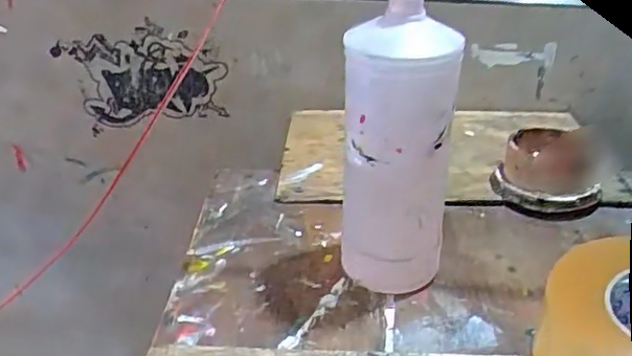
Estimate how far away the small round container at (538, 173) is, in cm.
60.8
